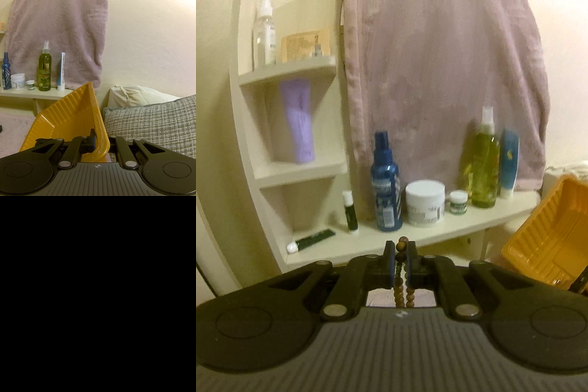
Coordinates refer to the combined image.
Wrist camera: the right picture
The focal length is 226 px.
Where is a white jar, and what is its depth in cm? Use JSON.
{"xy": [425, 208], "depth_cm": 32.9}
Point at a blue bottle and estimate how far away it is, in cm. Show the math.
Location: (386, 193)
Endpoints: (381, 132), (389, 232)
Size in pixels = √((389 − 381)² + (232 − 132)²) = 100 px
True size ≈ 14.6 cm
Distance from the camera = focal length × true size / size in pixels = 226 × 14.6 / 100 = 33.0 cm
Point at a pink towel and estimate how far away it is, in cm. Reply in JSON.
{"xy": [438, 90], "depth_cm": 32.0}
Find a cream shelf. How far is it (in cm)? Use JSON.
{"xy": [438, 235], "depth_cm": 32.5}
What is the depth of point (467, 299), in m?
0.064
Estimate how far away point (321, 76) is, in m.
0.275
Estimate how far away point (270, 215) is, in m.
0.255
